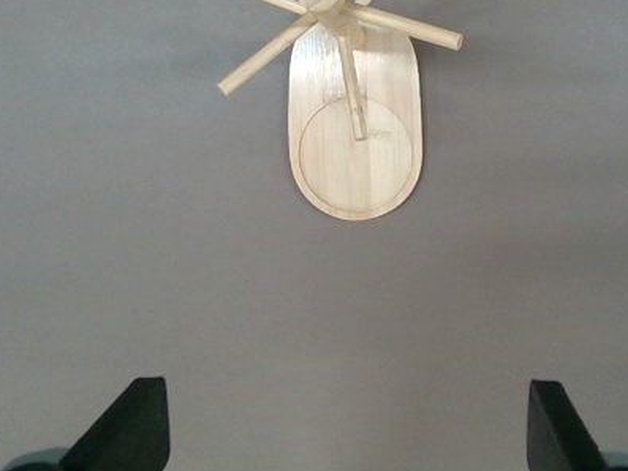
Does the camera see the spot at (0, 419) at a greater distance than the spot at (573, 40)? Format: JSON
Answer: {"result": true}
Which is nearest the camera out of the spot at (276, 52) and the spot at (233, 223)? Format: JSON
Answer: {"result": "spot at (276, 52)"}
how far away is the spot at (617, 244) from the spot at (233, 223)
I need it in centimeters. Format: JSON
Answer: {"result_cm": 41.1}
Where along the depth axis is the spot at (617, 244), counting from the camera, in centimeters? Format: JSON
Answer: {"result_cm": 62.2}
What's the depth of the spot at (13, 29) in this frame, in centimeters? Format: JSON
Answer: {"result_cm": 65.6}
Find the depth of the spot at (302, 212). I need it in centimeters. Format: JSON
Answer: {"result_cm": 65.9}
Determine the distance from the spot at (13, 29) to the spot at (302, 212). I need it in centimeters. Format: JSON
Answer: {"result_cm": 35.5}
